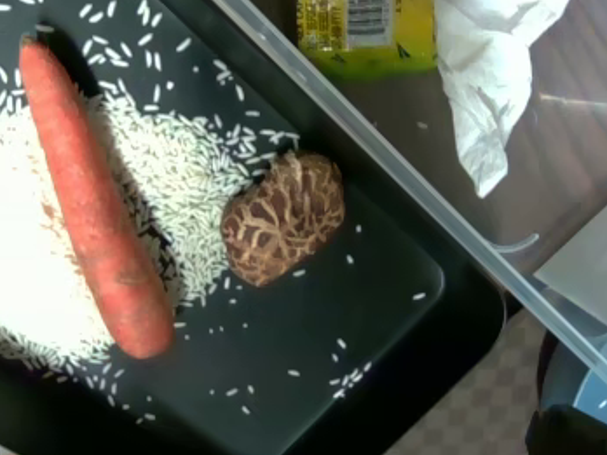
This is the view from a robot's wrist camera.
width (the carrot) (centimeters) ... 2.3
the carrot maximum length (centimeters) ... 13.2
